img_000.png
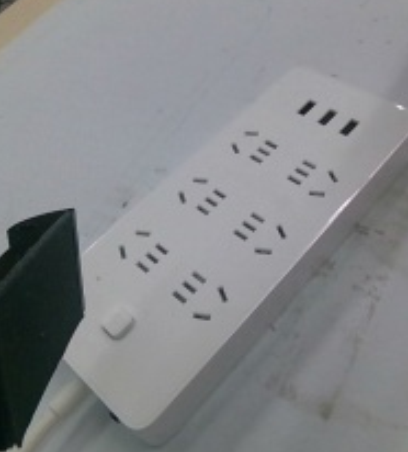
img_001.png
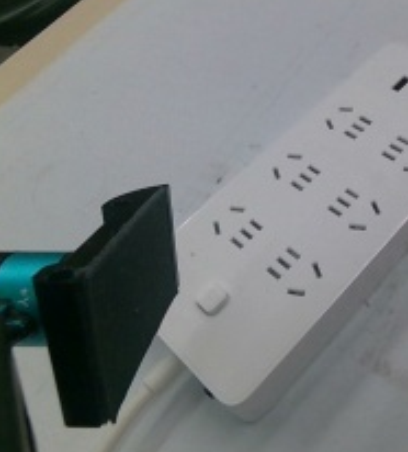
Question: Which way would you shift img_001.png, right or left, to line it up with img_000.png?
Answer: Left

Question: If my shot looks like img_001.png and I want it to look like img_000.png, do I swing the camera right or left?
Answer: Right

